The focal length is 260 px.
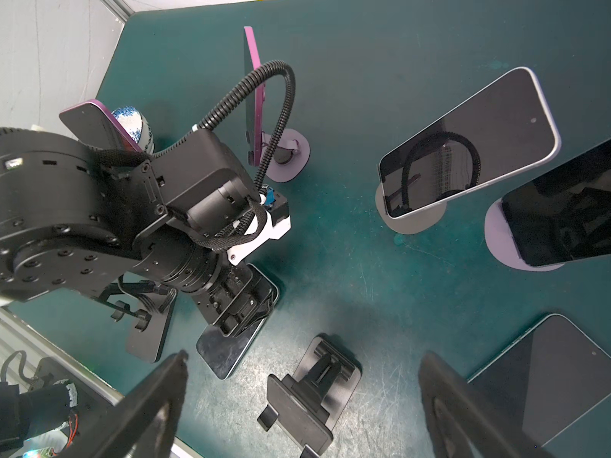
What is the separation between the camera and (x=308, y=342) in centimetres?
34.8

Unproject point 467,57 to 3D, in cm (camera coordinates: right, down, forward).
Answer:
(23.0, -22.8, 36.7)

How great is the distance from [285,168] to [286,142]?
38 millimetres

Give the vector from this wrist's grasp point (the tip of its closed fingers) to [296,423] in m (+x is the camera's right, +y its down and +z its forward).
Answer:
(-0.006, 0.113, 0.136)

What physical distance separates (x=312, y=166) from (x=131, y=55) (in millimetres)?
583

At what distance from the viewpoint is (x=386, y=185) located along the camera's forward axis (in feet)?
0.98

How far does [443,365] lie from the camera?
0.297 ft

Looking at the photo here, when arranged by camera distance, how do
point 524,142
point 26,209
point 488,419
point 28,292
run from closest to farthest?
point 488,419 → point 26,209 → point 28,292 → point 524,142

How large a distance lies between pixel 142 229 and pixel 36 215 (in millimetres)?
51

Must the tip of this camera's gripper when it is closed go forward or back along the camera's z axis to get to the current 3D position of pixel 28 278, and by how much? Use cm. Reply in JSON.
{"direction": "forward", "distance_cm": 3.1}

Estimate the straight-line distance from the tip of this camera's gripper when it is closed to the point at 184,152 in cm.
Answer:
14.9

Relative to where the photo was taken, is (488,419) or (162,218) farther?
(162,218)

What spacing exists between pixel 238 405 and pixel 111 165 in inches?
13.12

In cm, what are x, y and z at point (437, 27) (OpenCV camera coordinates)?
(19.9, -28.7, 39.1)

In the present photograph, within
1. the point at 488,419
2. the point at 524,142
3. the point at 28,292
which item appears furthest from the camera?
the point at 524,142

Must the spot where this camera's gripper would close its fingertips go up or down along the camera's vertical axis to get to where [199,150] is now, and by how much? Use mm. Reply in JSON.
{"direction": "up", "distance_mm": 99}

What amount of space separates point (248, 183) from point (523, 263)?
0.31 meters

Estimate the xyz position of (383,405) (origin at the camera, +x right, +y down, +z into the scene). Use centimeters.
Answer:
(9.0, 19.2, 30.8)

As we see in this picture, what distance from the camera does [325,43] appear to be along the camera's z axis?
447 mm

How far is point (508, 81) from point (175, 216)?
0.27 m

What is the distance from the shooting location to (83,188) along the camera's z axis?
0.13 meters

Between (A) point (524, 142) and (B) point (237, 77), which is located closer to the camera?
(A) point (524, 142)

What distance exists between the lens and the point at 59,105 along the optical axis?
564mm

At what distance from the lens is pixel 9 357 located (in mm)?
506

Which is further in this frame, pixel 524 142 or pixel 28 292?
pixel 524 142

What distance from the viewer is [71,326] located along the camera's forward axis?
482mm

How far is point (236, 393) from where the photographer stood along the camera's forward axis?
36.2 cm
